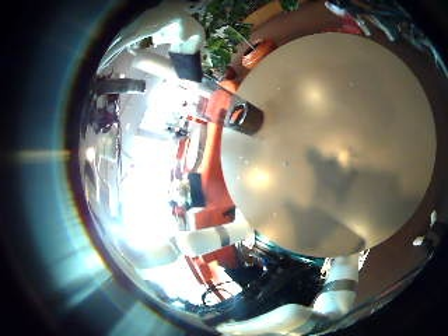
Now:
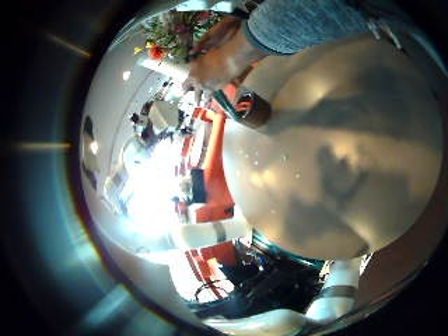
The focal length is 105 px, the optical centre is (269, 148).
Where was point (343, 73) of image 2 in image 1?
[336, 77]
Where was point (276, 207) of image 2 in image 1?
[276, 209]
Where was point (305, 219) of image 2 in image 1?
[304, 218]
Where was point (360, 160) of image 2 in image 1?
[352, 161]
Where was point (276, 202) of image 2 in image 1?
[276, 203]
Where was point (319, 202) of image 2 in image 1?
[316, 202]
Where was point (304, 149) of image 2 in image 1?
[299, 153]
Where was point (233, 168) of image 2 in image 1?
[231, 173]
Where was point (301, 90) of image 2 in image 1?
[295, 94]
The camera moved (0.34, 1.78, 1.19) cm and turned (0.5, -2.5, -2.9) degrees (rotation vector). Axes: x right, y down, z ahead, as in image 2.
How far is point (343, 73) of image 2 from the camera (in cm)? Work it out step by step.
In image 1: (336, 77)
Lens distortion: too large to triangulate
Depth: about 21.6 cm
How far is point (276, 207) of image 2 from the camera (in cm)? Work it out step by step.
In image 1: (276, 209)
Lens distortion: too large to triangulate
Depth: about 27.0 cm
